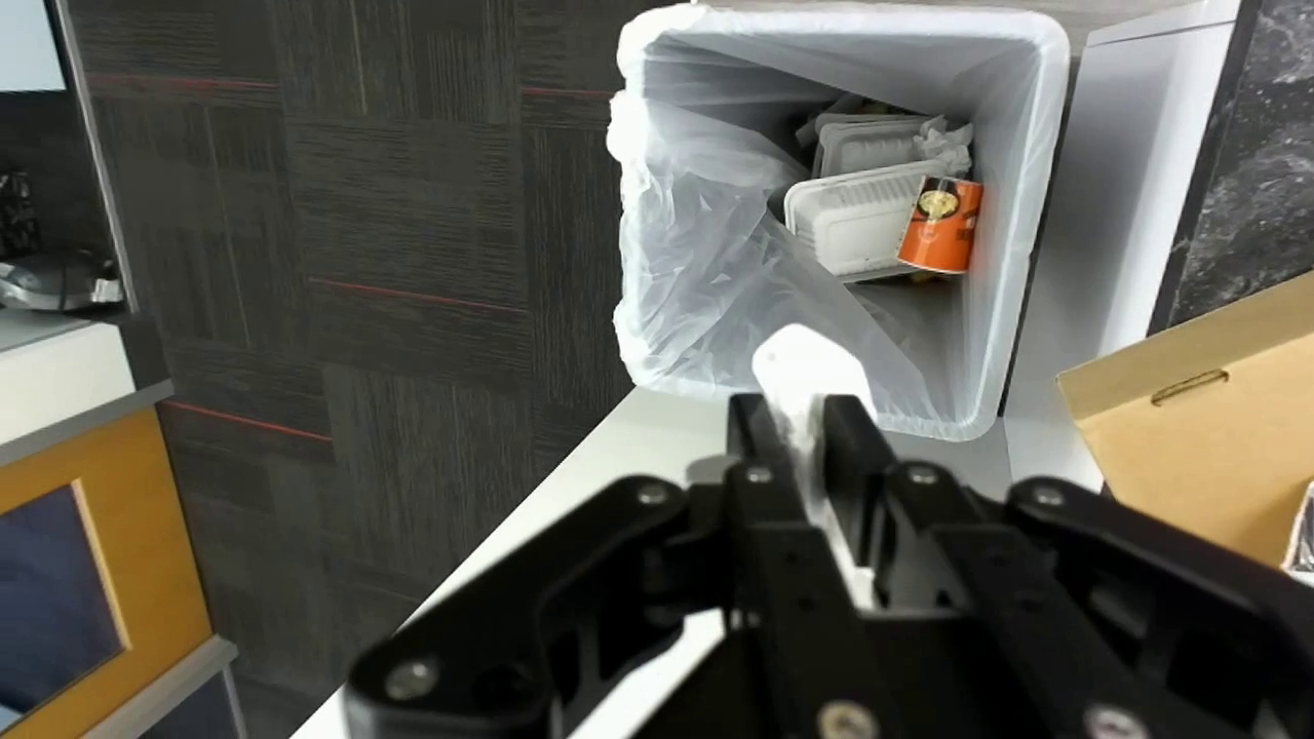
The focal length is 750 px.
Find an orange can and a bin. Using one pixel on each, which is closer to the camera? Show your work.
Orange can: pixel (938, 227), depth ≈ 94.5 cm
Bin: pixel (1046, 153), depth ≈ 61.7 cm
Depths: 61.7 < 94.5
Closer: bin
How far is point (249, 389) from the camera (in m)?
2.22
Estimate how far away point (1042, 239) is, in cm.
120.3
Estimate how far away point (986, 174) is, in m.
0.90
